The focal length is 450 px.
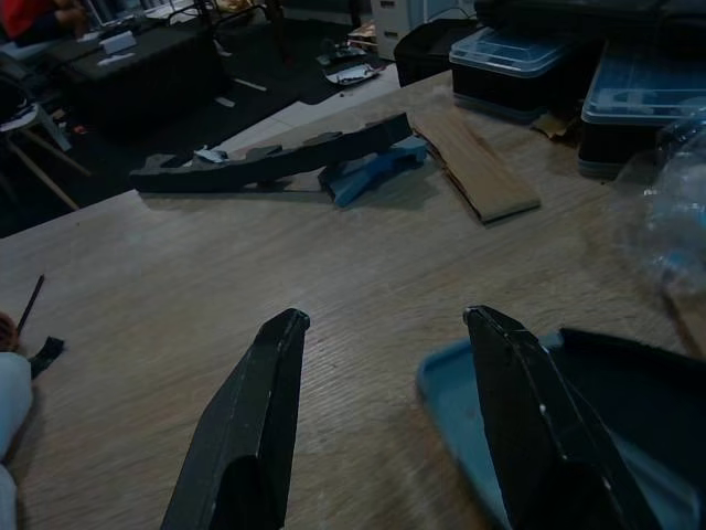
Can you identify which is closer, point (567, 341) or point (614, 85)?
point (567, 341)

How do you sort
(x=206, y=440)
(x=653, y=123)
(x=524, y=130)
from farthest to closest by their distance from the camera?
(x=524, y=130), (x=653, y=123), (x=206, y=440)

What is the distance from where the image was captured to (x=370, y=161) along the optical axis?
325mm

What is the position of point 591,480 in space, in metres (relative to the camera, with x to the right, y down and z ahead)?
(0.033, 0.030, 0.063)

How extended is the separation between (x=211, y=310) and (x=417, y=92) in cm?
30.0

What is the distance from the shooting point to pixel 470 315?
11.0 centimetres

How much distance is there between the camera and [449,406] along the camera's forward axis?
196 millimetres

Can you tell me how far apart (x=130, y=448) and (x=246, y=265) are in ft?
0.419

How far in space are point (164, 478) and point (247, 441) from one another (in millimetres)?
168

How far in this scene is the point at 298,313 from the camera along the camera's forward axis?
0.346ft

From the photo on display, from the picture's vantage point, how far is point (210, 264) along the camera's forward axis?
1.016 feet

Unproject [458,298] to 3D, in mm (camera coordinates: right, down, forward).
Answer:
(56, 18, 245)

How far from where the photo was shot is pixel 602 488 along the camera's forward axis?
6.1cm

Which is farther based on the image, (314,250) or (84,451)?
(314,250)

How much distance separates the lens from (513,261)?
0.843ft

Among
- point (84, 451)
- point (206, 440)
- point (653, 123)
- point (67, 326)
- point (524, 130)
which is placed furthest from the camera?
point (524, 130)

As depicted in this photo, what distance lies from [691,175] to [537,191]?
0.084m

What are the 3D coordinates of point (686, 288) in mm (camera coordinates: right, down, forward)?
(162, 11, 219)

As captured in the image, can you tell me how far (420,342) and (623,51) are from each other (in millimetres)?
251

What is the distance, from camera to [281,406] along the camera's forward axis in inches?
3.25

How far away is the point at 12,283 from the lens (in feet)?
1.106

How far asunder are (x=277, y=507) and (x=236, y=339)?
0.619 ft

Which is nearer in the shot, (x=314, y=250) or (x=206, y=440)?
(x=206, y=440)
